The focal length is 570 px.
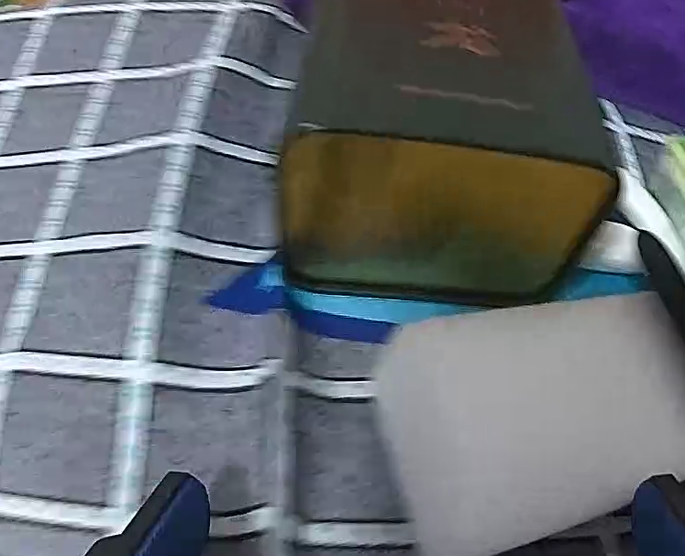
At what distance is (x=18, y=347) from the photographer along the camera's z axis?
0.468ft

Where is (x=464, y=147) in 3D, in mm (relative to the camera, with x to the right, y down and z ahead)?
(25, -27, 113)

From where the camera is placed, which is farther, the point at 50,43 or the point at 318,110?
the point at 50,43

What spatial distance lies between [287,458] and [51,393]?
67 mm

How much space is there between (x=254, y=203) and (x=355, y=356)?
0.197ft

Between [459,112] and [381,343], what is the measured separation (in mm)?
67

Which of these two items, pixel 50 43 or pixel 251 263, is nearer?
pixel 251 263

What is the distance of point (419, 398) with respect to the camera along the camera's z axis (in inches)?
4.27

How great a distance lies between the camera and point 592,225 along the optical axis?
130 millimetres

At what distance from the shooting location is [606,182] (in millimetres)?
117

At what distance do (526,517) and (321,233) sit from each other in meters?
0.083

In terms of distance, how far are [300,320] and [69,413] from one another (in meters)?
0.069

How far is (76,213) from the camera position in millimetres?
168

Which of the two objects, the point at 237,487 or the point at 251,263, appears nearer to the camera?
the point at 237,487

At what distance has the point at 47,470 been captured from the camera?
124 mm

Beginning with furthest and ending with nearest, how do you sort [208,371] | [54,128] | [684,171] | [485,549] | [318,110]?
[54,128] > [684,171] > [208,371] > [318,110] > [485,549]

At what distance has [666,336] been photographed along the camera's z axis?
0.117 m

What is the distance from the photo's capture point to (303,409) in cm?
13.9

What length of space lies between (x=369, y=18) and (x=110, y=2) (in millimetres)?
148

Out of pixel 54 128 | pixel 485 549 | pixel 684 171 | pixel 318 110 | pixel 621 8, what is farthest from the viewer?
pixel 621 8

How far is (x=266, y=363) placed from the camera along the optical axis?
14.4 cm

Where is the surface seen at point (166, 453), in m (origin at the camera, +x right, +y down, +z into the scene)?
(-0.044, 0.042, 0.129)

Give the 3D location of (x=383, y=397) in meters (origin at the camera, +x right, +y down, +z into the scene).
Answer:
(0.009, 0.026, 0.121)
